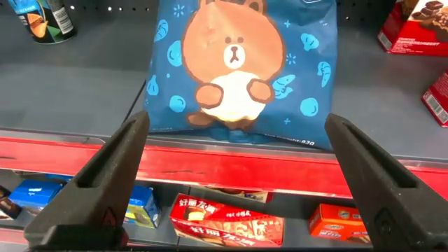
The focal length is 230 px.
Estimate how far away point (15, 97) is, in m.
0.291
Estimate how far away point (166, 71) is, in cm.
19.9
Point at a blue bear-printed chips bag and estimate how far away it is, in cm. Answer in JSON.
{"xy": [243, 66], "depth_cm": 19.0}
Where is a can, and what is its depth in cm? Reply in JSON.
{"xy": [44, 17], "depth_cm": 35.2}
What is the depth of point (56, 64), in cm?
33.9
